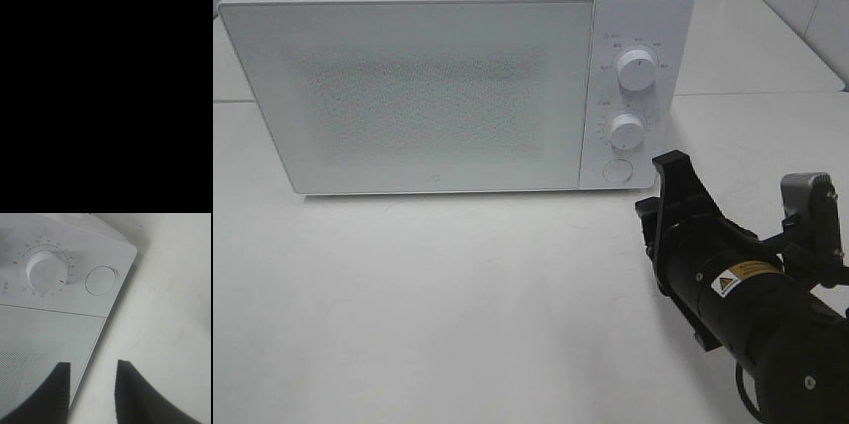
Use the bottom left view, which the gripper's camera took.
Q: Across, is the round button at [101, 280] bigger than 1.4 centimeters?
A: Yes.
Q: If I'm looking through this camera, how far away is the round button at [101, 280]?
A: 26.0 centimeters.
